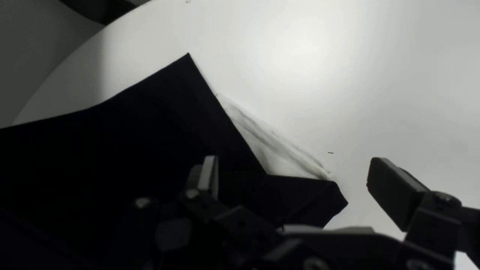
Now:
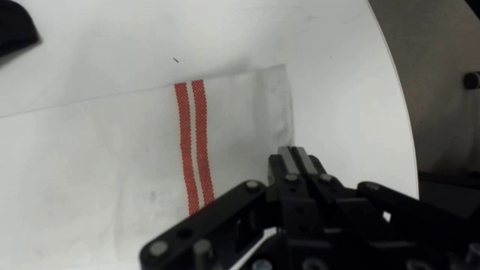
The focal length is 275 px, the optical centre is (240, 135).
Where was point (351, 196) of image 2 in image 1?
on the gripper
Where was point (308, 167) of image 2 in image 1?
on the gripper
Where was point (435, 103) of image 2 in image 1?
out of view
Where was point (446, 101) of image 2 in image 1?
out of view
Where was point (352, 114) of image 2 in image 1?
out of view
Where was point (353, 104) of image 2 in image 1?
out of view
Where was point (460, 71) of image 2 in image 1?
out of view
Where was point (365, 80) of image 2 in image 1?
out of view
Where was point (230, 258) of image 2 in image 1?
on the gripper
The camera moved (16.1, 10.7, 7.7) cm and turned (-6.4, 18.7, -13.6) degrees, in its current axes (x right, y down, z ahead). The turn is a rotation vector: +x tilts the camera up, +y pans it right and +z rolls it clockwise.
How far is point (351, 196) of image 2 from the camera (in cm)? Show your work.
In image 1: it moves with the camera, so can't triangulate
Depth by eye ≈ 11.3 cm
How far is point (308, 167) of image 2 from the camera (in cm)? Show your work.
In image 1: it moves with the camera, so can't triangulate
Depth by eye ≈ 14.3 cm
